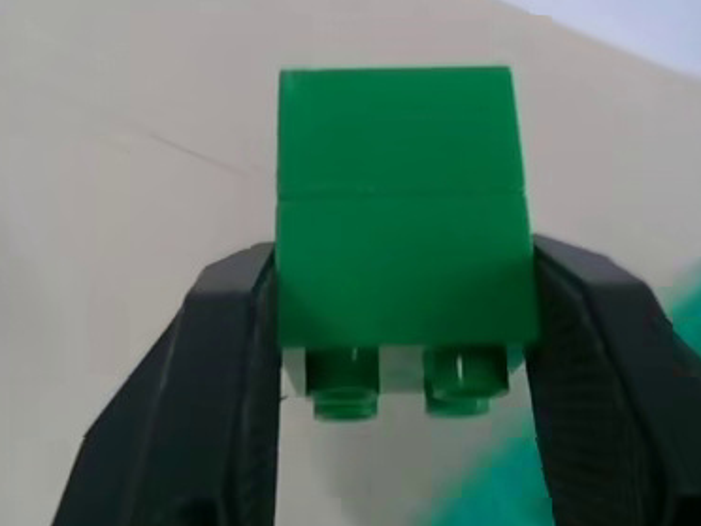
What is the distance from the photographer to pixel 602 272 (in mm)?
82

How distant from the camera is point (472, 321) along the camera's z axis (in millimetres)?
89

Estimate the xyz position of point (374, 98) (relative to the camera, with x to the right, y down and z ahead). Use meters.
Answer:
(0.003, -0.022, 0.098)

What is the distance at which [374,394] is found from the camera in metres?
0.092

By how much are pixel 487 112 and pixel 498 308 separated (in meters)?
0.027

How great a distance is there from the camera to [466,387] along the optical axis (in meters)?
0.089

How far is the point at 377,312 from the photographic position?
0.089 meters

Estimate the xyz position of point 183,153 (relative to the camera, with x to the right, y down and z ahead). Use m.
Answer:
(-0.084, -0.055, 0.373)

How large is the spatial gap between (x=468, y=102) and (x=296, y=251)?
0.031m

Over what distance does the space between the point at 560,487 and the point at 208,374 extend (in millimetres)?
42

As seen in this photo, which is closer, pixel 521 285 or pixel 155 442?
pixel 155 442

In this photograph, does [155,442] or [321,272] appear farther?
[321,272]

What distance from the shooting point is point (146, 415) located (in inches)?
2.60

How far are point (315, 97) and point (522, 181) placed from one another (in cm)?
3.0

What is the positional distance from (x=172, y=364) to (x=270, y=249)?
1.10 inches

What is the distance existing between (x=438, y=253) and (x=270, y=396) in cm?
2.7

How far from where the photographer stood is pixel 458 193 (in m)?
0.094

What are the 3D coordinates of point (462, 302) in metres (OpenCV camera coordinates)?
(0.013, 0.005, 0.090)

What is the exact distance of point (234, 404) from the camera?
0.215 feet

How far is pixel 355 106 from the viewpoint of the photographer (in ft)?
0.322

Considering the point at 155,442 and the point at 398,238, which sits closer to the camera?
the point at 155,442
